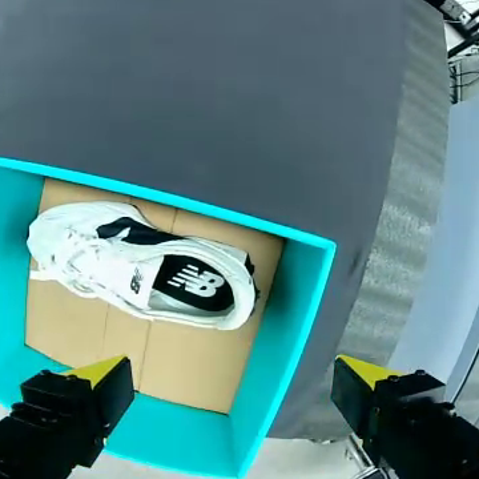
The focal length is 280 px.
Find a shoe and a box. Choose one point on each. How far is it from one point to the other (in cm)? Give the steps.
Shoe: at (99, 248), depth ~ 25.5 cm
Box: at (166, 434), depth ~ 31.0 cm
Difference in the image plane ~ 24.9 cm
Depth difference = 31.0 - 25.5 = 5.5 cm
Total distance = sqrt(difference in the image plane**2 + depth difference**2) = sqrt(24.9**2 + 5.5**2) = 25.5 cm
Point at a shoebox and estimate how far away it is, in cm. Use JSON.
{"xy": [212, 387], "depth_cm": 38.4}
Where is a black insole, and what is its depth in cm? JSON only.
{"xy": [185, 280], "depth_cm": 31.3}
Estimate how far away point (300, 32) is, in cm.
33.2
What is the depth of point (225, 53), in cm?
33.0
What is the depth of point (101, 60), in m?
0.316
